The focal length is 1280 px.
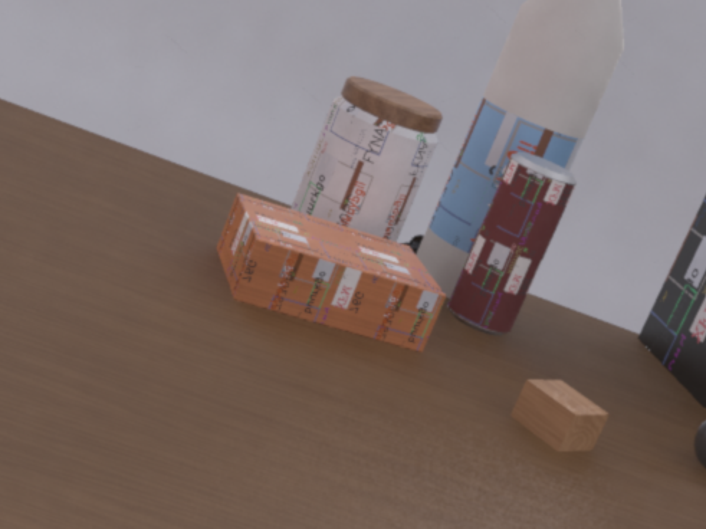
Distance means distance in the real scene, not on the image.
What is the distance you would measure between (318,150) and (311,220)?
0.069 metres

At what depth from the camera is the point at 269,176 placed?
4.585 ft

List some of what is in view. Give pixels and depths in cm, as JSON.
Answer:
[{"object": "block", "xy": [560, 414], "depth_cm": 79.3}, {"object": "can", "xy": [511, 243], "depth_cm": 94.5}, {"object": "bottle", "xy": [534, 95], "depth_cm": 97.7}]

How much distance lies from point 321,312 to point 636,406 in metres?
0.262

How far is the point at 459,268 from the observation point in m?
1.016

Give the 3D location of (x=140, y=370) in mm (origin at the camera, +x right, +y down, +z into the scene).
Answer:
(-111, 55, 671)

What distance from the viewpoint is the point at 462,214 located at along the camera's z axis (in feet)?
3.318

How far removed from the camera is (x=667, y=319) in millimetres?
1092

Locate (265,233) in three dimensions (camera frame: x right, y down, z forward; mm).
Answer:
(-57, -20, 831)

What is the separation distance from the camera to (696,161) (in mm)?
1407

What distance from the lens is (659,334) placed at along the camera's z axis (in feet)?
3.605

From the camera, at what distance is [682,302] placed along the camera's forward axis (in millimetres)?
1079

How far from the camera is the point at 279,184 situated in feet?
4.595

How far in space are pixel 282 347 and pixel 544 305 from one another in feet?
1.303

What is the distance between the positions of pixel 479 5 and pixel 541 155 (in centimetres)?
40.8
